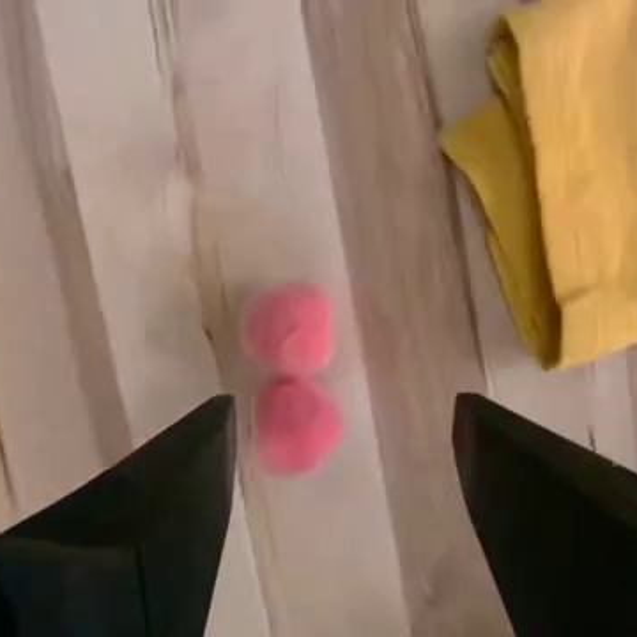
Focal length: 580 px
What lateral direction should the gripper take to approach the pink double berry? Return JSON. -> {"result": "left"}
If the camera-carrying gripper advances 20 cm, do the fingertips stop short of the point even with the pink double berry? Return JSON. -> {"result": false}
